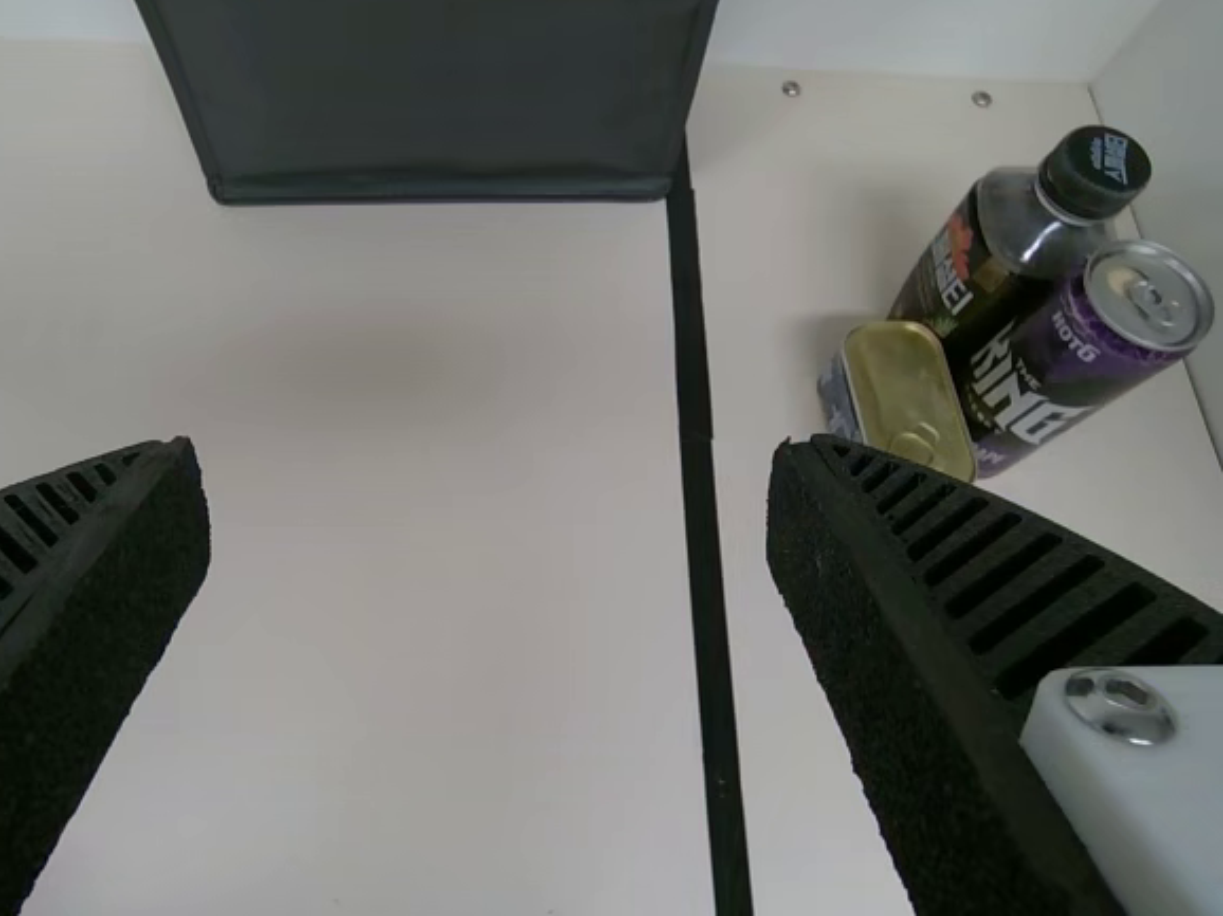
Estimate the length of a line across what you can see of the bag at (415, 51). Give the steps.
True size ≈ 28.1 cm
Edge pixels: (159, 51), (703, 51)
Apparent size = 703 - 159 = 544 px
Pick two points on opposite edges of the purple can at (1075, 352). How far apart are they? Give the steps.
True size ≈ 5.2 cm
Edge pixels: (1045, 305), (1106, 402)
Apparent size = sqrt((1106 - 1045)^2 + (402 - 305)^2) = 115 px
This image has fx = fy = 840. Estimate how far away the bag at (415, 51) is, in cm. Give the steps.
Distance from the camera = focal length * true size / apparent size = 840 * 28.1 / 544 = 43.4 cm
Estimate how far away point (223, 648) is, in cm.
41.1
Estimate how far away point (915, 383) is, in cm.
43.8
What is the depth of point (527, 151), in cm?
49.6
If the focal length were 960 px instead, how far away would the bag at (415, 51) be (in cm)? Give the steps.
Distance from the camera = focal length * true size / apparent size = 960 * 28.1 / 544 = 49.6 cm
